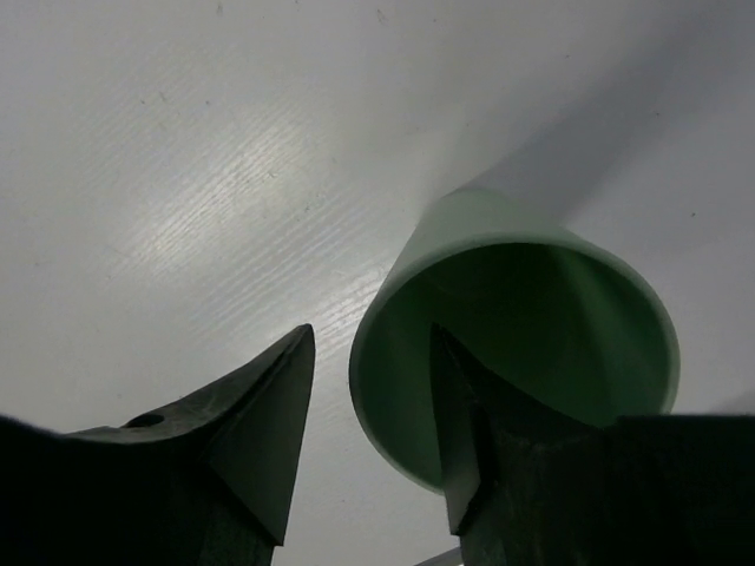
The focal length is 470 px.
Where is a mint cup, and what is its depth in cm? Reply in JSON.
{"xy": [551, 311], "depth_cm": 20.4}
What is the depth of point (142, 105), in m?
0.231
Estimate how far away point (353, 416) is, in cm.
29.1
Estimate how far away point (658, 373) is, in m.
0.125
